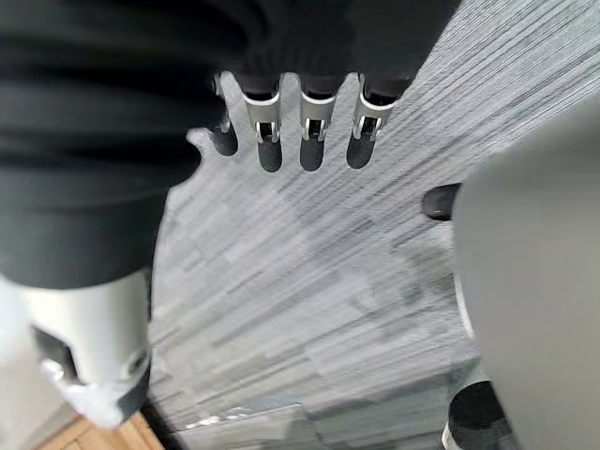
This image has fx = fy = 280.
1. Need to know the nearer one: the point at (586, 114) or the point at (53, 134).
the point at (53, 134)
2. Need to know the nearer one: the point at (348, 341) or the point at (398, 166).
the point at (398, 166)
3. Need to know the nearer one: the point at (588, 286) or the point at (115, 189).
the point at (115, 189)
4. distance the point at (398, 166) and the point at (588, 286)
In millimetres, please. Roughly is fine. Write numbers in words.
four hundred ninety-one millimetres
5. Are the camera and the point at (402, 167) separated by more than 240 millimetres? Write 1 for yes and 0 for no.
1
